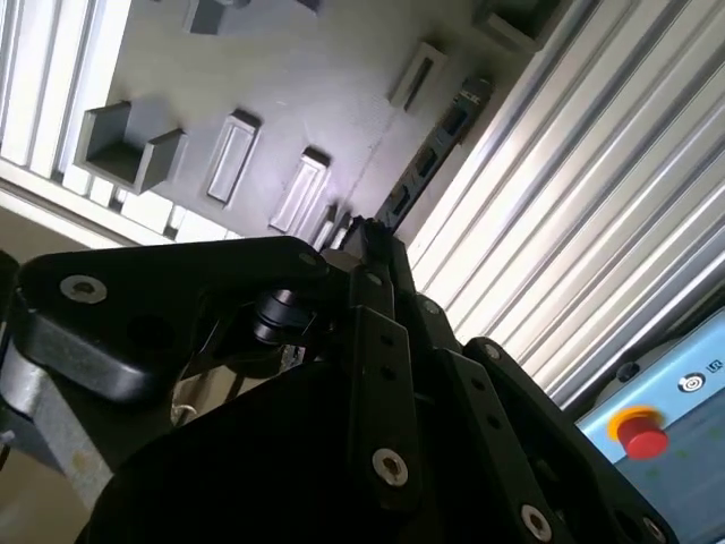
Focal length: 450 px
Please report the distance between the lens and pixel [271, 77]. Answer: Pixel [271, 77] lies at roughly 10.1 in from the camera.
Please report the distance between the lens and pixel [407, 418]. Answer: Pixel [407, 418] lies at roughly 2.9 in from the camera.
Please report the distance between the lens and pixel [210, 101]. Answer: Pixel [210, 101] lies at roughly 10.4 in from the camera.
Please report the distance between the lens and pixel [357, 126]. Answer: Pixel [357, 126] lies at roughly 10.5 in from the camera.
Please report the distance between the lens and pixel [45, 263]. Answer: Pixel [45, 263] lies at roughly 2.8 in from the camera.
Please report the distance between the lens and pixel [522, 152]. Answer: Pixel [522, 152] lies at roughly 10.9 in from the camera.
